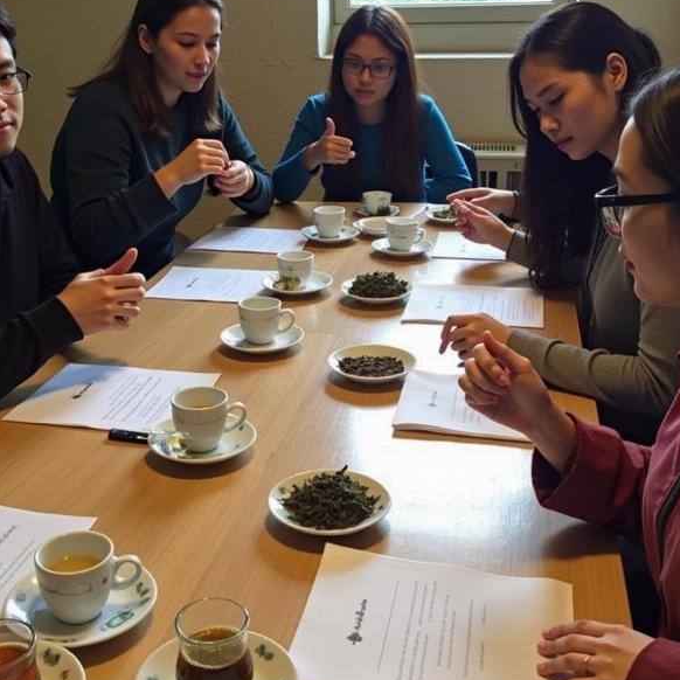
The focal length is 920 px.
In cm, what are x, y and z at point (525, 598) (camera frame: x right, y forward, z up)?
(19, 96, -27)

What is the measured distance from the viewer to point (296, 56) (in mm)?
3432

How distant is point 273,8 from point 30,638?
2976mm

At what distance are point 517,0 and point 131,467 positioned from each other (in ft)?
9.17

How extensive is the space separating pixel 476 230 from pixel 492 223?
0.04 metres

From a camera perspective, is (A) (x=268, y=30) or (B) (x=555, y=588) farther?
(A) (x=268, y=30)

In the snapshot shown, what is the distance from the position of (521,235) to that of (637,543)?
1.04 metres

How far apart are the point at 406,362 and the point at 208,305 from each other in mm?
504

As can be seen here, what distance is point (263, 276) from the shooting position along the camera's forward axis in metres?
2.02

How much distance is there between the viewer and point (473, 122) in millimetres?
3415

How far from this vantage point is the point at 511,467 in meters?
1.23

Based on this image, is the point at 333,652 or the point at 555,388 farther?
the point at 555,388

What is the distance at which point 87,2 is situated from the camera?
11.4 feet

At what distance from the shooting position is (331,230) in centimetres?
228

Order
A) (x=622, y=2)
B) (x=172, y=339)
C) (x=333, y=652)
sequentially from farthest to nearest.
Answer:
(x=622, y=2) → (x=172, y=339) → (x=333, y=652)

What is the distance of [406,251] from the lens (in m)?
2.15

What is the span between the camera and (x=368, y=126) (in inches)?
114

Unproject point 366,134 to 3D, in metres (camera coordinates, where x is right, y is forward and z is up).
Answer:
(0.08, 2.89, 0.65)

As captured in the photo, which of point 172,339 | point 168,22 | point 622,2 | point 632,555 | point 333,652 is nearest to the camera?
point 333,652

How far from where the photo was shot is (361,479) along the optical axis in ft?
3.76

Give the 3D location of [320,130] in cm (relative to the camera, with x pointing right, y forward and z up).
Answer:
(-6, 293, 67)

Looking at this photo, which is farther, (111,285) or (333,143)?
(333,143)

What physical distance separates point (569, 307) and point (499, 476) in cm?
73
